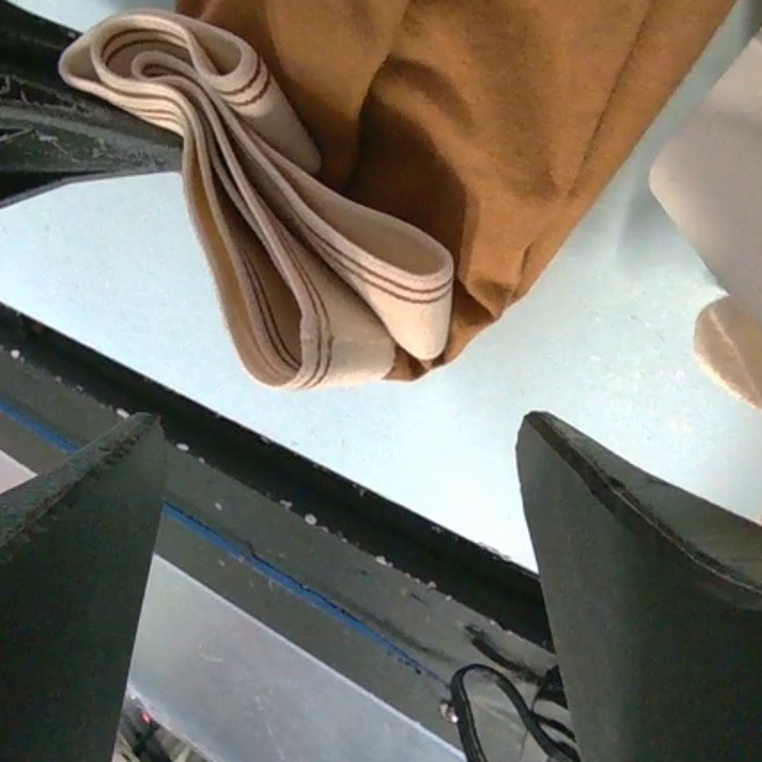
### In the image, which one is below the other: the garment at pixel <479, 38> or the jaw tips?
The jaw tips appear below the garment at pixel <479, 38> in the image.

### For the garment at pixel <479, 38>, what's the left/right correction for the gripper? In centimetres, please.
Probably 2.1 cm to the right.

